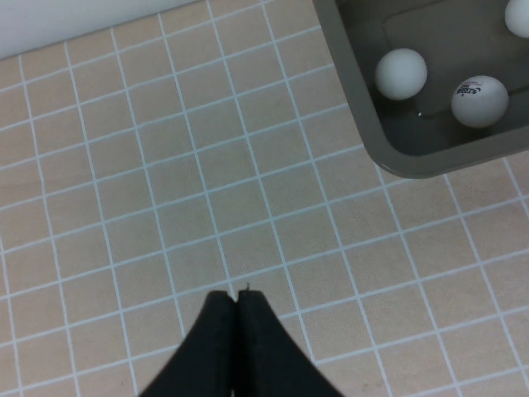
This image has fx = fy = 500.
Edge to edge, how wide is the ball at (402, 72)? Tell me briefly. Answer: 0.039 m, roughly.
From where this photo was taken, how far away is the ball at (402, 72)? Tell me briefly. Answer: About 0.396 m from the camera.
